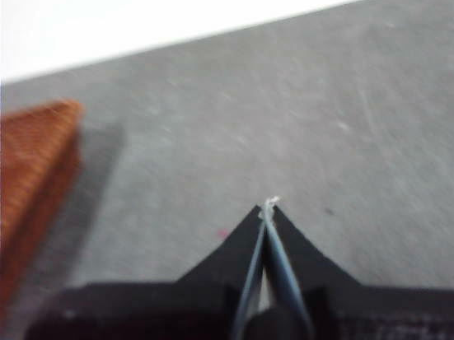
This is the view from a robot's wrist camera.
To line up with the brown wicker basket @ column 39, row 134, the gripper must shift left.
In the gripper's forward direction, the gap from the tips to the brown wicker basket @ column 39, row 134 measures 11.1 in.
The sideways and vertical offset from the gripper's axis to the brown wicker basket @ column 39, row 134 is 10.2 in left and 2.9 in down.
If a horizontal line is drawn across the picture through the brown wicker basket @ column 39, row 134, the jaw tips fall below it.
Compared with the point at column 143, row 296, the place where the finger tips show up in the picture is higher.
